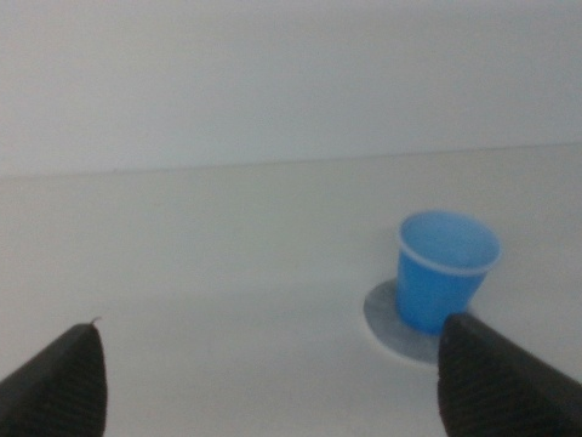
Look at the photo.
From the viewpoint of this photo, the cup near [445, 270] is 36.1 centimeters away.
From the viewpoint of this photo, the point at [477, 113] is 63.9 centimeters away.
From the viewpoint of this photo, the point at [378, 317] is 42.9 centimeters away.
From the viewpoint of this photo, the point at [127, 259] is 47.3 centimeters away.
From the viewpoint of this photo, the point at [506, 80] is 62.2 centimeters away.
